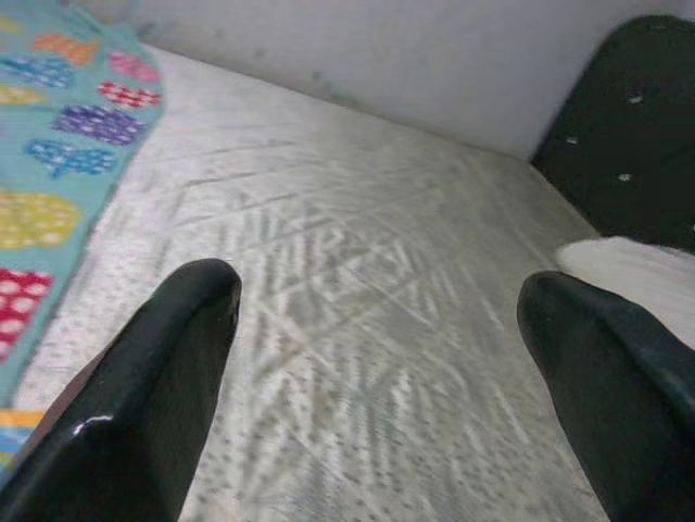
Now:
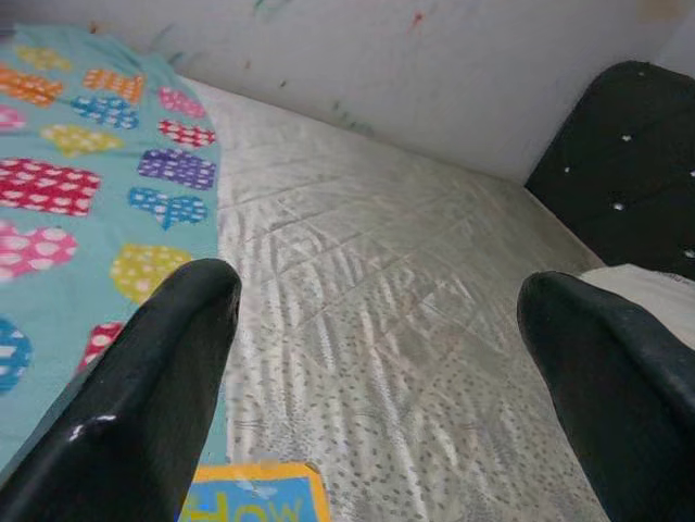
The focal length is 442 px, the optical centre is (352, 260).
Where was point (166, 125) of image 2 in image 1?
[107, 86]
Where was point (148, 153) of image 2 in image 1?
[69, 109]
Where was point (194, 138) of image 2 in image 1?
[136, 99]
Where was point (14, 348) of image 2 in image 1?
out of view
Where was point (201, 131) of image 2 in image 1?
[147, 93]
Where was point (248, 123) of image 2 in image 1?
[208, 90]
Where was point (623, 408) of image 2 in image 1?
on the gripper
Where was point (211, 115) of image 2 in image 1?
[166, 80]
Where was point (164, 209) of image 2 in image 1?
[63, 160]
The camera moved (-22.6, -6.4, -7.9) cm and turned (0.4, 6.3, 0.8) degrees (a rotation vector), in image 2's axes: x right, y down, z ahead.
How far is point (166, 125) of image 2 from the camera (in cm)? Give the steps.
In image 1: (107, 86)
Lens distortion: small
Corrected for the turn = (107, 86) rotated by (-0.4, -6.3, -0.8) degrees = (37, 81)
Disparity in x = 37 − 166 = -129 px
Pixels from centre = 37 − 352 = -315 px
Depth = (focal length × move right − pixels from centre × move ahead) ÷ disparity = (442 × (-22.6) − (-315) × (-7.9)) ÷ (-129) = (-9989.2 − 2488.5) ÷ (-129) = -12477.7 ÷ (-129) = 96.7 cm
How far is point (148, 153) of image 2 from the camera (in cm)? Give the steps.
In image 1: (69, 109)
Lens distortion: small
Corrected for the turn = (69, 109) rotated by (-0.4, -6.3, -0.8) degrees = (-7, 105)
Disparity in x = -7 − 148 = -155 px
Pixels from centre = -7 − 352 = -359 px
Depth = (focal length × move right − pixels from centre × move ahead) ÷ disparity = (442 × (-22.6) − (-359) × (-7.9)) ÷ (-155) = (-9989.2 − 2836.1) ÷ (-155) = -12825.3 ÷ (-155) = 82.7 cm
